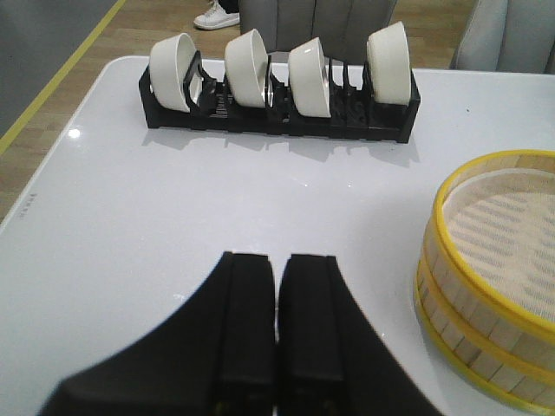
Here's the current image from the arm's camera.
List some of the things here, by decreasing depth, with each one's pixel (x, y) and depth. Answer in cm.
gray chair: [343, 28]; 135.2 cm
gray chair: [505, 35]; 89.7 cm
black rack: [355, 113]; 66.8 cm
white cup: [245, 55]; 60.4 cm
white cup: [171, 58]; 60.1 cm
white cup: [308, 77]; 59.2 cm
white cup: [388, 50]; 58.4 cm
round yellow-rimmed basket: [485, 279]; 37.3 cm

